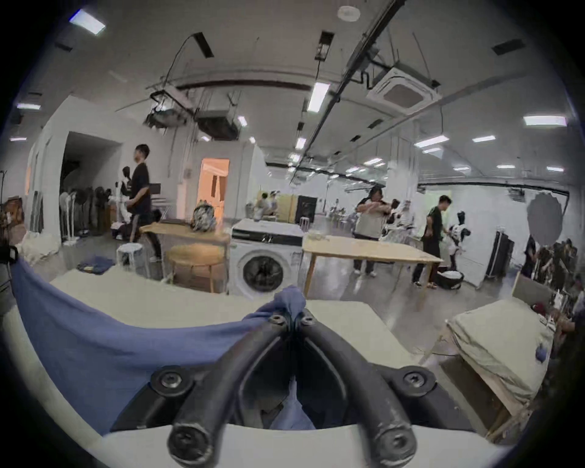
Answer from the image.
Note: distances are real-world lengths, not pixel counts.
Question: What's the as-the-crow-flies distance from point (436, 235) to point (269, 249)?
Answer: 2.9 m

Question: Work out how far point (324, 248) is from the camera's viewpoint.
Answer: 1.5 m

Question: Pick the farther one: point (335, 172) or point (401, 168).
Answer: point (335, 172)

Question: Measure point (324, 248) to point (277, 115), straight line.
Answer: 7.8 m

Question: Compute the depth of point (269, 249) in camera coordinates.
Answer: 1.4 m

